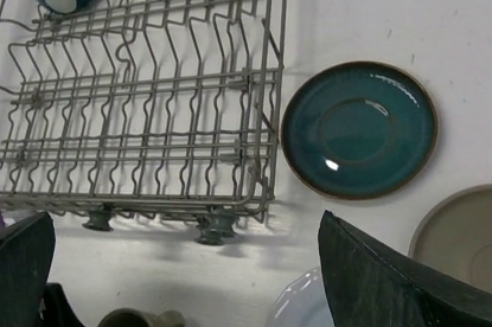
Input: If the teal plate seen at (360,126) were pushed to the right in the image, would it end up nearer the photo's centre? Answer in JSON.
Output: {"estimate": "no"}
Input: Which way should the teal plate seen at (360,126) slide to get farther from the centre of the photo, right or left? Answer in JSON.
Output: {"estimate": "right"}
